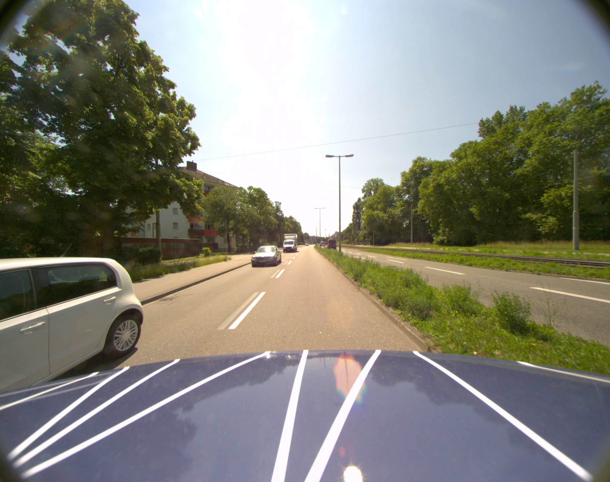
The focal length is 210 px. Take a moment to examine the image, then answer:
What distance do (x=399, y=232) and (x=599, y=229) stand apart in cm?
3794

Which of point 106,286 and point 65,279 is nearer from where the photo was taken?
point 65,279

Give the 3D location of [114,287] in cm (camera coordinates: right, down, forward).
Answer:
(-279, 65, 313)

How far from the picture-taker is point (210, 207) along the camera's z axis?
3244cm

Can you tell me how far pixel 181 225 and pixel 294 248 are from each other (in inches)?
857

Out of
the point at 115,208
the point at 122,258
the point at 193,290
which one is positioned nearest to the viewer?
the point at 193,290

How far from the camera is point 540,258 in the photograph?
1731 cm

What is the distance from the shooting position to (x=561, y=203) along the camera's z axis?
2933 cm

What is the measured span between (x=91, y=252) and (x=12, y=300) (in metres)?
11.7

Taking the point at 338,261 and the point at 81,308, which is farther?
the point at 338,261

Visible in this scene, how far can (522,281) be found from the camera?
8.67 metres

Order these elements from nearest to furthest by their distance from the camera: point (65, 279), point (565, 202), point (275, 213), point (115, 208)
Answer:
point (65, 279), point (115, 208), point (565, 202), point (275, 213)

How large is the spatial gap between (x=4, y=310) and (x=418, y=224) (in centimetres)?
6634

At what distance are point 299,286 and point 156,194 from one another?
12558 millimetres

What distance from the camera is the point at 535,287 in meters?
7.47

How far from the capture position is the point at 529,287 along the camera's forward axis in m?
7.64

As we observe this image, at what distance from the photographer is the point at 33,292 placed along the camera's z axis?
2.26m

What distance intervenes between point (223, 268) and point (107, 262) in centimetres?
631

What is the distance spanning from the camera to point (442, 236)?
158ft

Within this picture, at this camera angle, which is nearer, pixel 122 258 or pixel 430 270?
pixel 430 270

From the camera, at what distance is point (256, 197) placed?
38375mm

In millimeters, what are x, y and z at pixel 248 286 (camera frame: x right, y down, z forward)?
(-2377, 1765, 8757)

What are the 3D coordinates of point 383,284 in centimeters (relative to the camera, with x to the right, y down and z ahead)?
(225, 120, 624)
